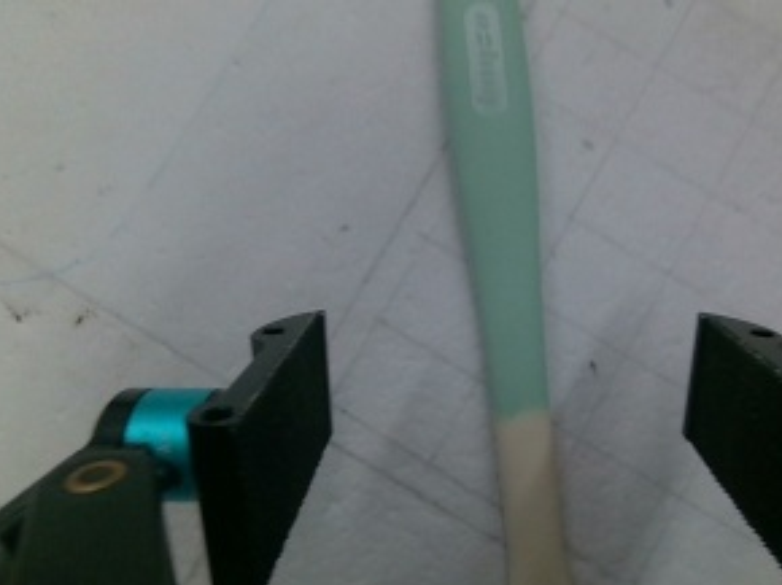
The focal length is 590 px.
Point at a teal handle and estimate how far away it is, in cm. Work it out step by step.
Location: (484, 39)
Edges: (461, 210), (536, 204)
Size in the image = √((536 - 461)² + (210 - 204)²) = 75 px
Actual size ≈ 1.6 cm
Distance from the camera = focal length · actual size / size in the image = 590 · 1.6 / 75 = 12.6 cm
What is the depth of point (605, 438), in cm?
12.0
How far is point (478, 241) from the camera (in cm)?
12.3
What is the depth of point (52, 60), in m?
0.13
